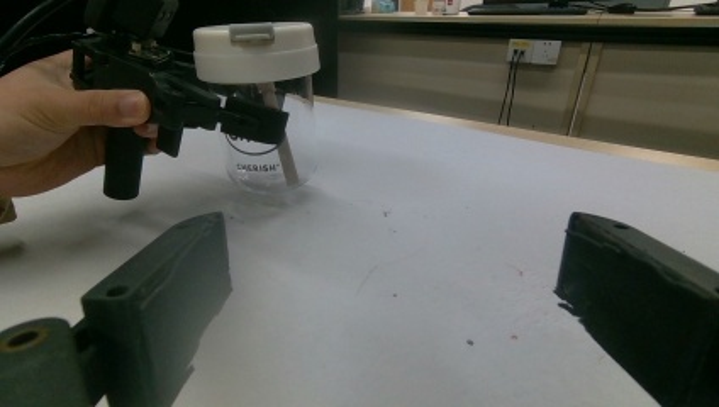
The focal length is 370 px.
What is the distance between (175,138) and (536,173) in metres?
0.302

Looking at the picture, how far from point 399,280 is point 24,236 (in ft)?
0.884

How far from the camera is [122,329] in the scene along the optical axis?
0.059 metres

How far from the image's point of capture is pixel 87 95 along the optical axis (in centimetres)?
20.2

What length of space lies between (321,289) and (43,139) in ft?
0.585

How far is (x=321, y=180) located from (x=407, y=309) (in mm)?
171

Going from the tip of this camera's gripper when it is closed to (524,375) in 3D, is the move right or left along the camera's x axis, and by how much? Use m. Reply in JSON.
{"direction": "right", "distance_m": 0.063}

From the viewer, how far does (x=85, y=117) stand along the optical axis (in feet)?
0.667

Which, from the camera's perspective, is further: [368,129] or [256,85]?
[368,129]

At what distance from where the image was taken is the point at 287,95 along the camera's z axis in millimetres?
242

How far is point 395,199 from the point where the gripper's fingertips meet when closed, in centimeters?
19.0

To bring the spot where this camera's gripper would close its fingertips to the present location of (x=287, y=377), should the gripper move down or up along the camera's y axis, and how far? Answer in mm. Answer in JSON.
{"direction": "down", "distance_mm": 70}

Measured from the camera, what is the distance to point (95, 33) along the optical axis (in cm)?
22.3

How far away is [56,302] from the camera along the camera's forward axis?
203mm

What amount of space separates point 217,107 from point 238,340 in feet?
0.434

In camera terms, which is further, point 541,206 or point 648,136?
point 648,136

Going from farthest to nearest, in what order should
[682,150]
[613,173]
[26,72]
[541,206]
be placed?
1. [682,150]
2. [613,173]
3. [541,206]
4. [26,72]

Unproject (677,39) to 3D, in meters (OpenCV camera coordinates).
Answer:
(0.987, -0.506, 1.137)

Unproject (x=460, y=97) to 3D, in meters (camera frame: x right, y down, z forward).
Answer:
(0.424, -0.442, 1.541)

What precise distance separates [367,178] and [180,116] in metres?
0.170

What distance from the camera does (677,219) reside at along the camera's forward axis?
271mm

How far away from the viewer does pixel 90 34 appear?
0.226m

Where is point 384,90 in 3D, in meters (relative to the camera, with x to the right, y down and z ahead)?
(0.115, -0.516, 1.693)

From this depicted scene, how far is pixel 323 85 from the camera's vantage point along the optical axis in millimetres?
1472

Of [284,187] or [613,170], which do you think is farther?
[613,170]

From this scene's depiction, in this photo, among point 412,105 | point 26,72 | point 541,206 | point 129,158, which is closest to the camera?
point 26,72

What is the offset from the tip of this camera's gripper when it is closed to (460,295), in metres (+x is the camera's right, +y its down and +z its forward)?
(0.047, 0.045, 0.090)
